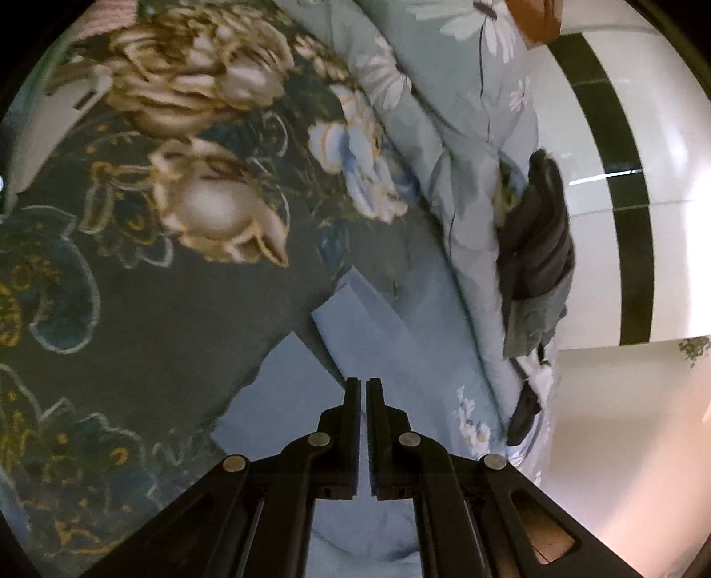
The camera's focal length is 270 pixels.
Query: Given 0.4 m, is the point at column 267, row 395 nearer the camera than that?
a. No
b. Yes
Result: b. Yes
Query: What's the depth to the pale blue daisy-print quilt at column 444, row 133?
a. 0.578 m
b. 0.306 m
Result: b. 0.306 m
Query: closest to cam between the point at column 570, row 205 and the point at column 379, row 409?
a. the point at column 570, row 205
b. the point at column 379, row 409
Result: b. the point at column 379, row 409
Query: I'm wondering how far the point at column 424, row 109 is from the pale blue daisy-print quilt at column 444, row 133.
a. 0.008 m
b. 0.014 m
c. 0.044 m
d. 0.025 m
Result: c. 0.044 m
